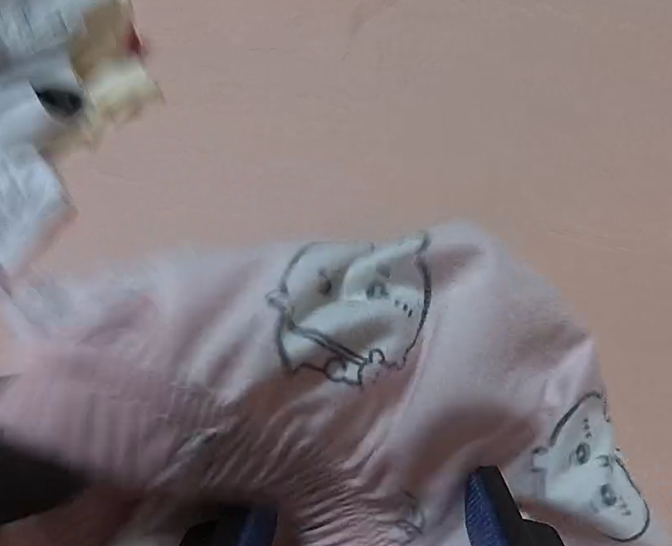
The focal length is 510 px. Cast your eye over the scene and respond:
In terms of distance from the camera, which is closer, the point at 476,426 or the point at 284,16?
the point at 476,426

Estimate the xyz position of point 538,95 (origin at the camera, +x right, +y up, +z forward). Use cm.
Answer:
(13.6, 12.6, 32.1)

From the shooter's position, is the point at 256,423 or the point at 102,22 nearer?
the point at 256,423

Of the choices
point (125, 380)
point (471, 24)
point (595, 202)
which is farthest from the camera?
point (471, 24)

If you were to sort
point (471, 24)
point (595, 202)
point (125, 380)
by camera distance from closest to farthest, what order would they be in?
point (125, 380)
point (595, 202)
point (471, 24)

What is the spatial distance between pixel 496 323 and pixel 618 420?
0.346 feet

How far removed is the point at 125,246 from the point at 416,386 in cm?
22.4

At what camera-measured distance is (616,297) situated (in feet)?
0.68

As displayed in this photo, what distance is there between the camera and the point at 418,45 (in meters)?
0.39

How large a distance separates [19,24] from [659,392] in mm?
575

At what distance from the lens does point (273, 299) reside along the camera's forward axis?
10.2 cm

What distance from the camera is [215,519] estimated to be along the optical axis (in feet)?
0.30

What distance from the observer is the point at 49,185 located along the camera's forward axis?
31.9cm

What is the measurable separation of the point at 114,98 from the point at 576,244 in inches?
15.16

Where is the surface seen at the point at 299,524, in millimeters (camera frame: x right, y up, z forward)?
(-9, -57, 107)

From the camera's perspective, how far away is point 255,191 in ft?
0.95

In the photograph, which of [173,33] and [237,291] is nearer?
[237,291]

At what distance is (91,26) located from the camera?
439mm

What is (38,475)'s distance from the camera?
0.280 feet

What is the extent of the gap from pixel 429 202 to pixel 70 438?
214 millimetres

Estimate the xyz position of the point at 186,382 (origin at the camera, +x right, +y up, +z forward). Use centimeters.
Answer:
(-2.8, -2.0, 9.1)

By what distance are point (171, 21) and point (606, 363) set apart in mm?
576

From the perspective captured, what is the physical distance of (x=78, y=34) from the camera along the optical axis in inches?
16.92
